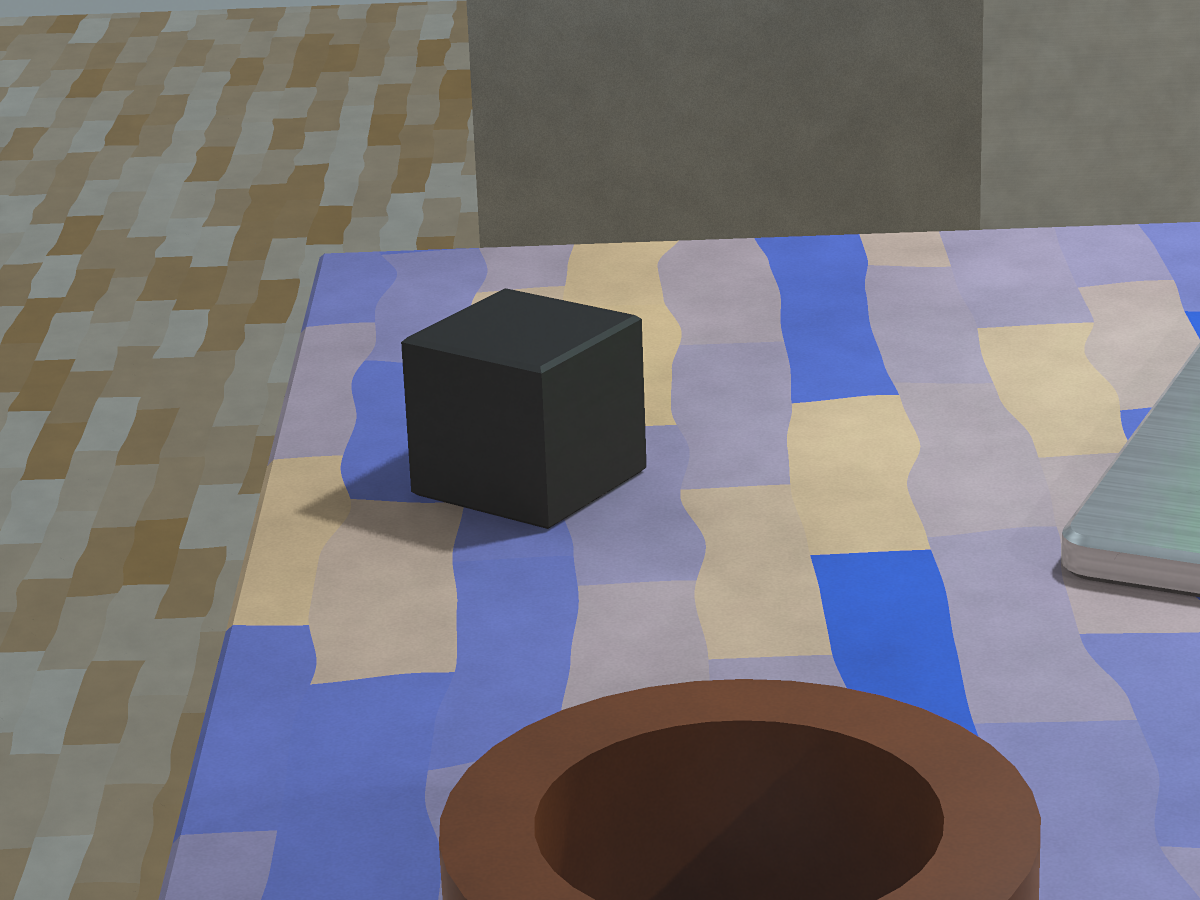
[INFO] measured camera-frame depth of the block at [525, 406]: 77.2 cm
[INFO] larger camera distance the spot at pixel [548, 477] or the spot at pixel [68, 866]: the spot at pixel [68, 866]
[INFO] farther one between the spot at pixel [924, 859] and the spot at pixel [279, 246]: the spot at pixel [279, 246]
